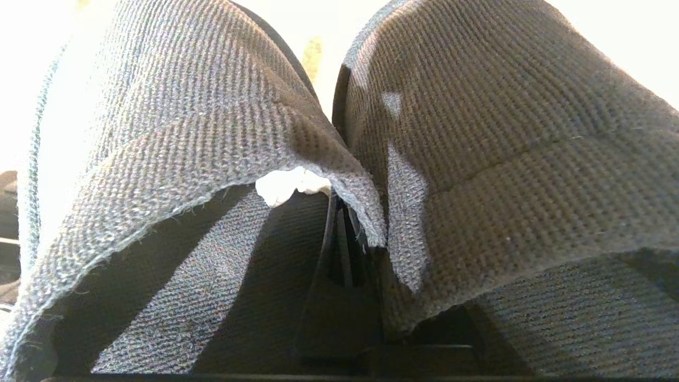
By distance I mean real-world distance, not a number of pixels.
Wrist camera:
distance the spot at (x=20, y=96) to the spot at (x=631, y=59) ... 28.1 in
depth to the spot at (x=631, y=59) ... 14.9 in
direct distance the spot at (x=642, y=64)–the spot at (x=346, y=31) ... 13.2 in
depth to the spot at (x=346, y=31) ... 14.7 in
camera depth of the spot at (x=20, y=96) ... 16.3 in
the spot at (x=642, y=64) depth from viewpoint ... 15.0 in
